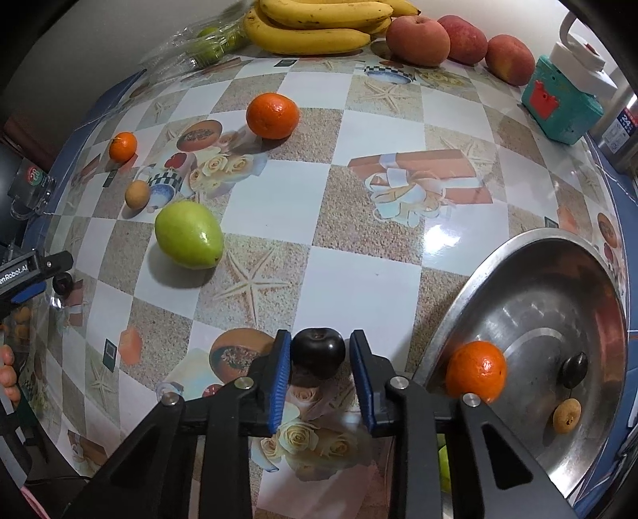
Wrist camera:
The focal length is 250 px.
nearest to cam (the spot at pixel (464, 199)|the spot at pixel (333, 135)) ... spot at pixel (464, 199)
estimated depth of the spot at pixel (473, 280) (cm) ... 9.8
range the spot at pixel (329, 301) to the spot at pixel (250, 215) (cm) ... 7.6
